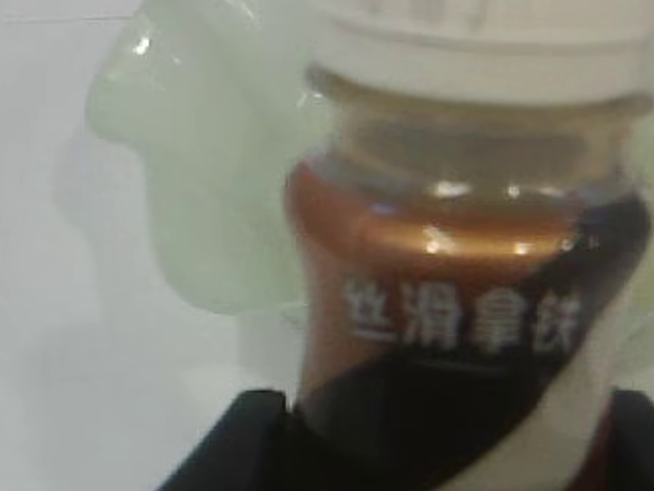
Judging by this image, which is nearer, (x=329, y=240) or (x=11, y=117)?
(x=329, y=240)

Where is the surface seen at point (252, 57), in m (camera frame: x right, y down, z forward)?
(-0.024, -0.062, 0.327)

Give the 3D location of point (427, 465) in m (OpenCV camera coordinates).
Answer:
(0.009, 0.020, 0.088)

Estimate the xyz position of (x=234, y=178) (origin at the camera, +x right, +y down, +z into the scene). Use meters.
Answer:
(-0.027, -0.020, 0.299)

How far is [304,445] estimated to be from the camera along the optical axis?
96 millimetres

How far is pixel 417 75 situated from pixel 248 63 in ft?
0.815

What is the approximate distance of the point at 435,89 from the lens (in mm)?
84

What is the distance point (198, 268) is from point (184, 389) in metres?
0.050

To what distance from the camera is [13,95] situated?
0.369 metres

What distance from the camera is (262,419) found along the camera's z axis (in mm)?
110

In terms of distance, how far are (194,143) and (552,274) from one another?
0.706 ft

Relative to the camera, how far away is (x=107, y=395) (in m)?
0.275

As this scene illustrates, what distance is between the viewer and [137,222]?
0.321 metres

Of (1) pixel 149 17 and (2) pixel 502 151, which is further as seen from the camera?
(1) pixel 149 17

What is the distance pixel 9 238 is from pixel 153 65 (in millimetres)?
73

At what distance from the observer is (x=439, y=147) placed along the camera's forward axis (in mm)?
86

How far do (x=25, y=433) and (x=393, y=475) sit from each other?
200 mm

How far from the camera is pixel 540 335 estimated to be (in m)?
0.085

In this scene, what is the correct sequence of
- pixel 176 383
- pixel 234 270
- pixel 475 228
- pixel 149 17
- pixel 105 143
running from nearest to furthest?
pixel 475 228 → pixel 234 270 → pixel 176 383 → pixel 149 17 → pixel 105 143

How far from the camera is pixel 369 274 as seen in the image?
0.279 ft

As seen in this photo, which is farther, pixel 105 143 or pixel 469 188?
pixel 105 143

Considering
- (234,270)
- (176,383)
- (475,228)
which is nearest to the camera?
(475,228)
